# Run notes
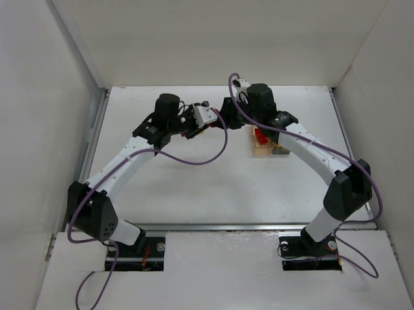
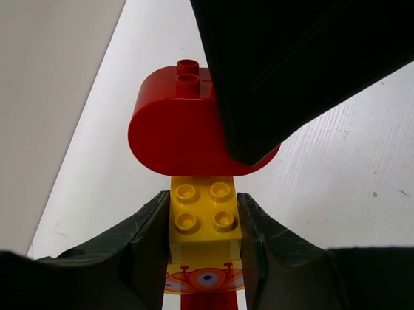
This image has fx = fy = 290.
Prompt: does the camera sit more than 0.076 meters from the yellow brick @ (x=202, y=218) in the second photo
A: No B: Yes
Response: B

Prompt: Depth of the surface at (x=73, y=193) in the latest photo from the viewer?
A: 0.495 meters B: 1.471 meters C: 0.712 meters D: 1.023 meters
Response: A

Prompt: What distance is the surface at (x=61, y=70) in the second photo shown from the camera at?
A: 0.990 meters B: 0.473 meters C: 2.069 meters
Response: B

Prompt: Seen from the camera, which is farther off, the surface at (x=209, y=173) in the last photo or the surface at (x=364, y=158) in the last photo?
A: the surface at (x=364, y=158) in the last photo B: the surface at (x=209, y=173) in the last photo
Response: A

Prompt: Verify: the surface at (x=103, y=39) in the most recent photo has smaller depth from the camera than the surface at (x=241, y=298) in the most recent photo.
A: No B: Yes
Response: A

